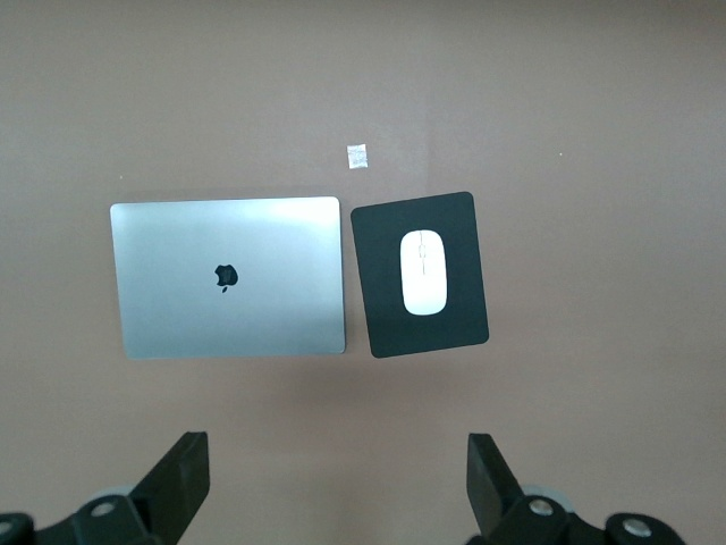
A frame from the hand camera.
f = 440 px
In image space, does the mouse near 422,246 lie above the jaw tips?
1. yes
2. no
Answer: 1
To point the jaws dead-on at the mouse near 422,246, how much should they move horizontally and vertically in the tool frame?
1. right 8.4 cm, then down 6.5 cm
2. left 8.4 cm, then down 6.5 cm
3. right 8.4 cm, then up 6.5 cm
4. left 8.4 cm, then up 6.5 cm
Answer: 3
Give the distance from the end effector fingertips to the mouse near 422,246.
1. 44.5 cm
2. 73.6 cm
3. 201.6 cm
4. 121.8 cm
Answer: 1
